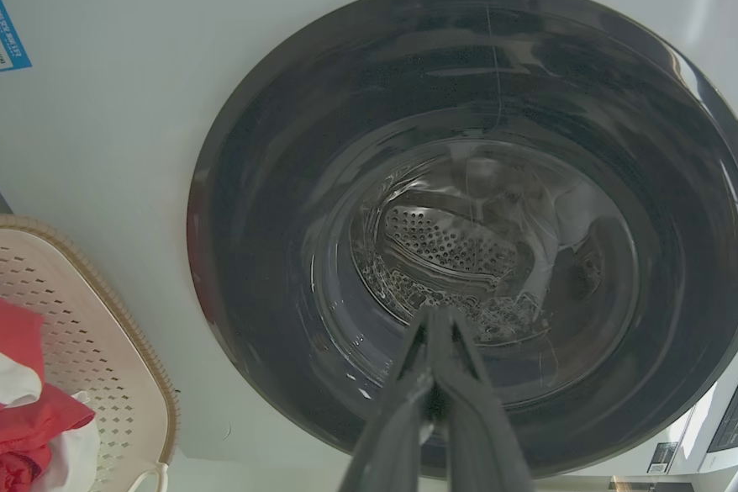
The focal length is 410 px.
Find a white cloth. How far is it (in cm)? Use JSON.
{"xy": [62, 485], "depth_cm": 39.4}
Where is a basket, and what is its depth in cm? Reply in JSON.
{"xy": [32, 267], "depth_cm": 33.1}
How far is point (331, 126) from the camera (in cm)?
30.4
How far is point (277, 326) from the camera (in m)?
0.397
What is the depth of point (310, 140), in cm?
31.0
